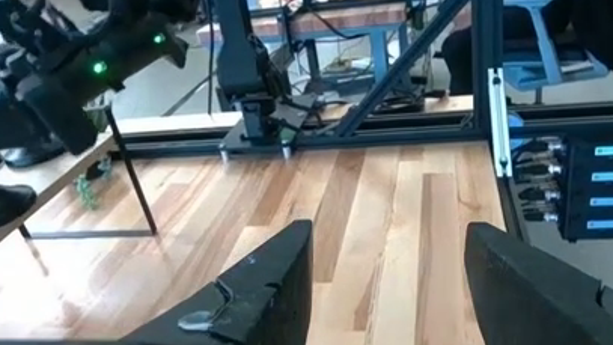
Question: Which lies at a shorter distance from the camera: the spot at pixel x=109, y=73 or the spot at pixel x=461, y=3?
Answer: The spot at pixel x=109, y=73.

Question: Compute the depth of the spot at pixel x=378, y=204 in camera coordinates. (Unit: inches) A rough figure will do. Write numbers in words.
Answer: Twenty-five inches.

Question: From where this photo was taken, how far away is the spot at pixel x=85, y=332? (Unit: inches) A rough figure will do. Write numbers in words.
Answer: Twenty-one inches.

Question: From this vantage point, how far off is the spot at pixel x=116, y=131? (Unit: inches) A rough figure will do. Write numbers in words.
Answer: Twenty-four inches.

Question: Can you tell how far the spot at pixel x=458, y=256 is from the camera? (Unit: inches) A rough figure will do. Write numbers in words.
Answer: Twenty-one inches.

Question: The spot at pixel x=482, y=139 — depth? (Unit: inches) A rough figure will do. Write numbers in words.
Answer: Twenty-nine inches.

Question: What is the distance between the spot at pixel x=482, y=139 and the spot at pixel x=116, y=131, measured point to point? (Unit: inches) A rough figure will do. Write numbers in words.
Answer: Twenty-one inches.

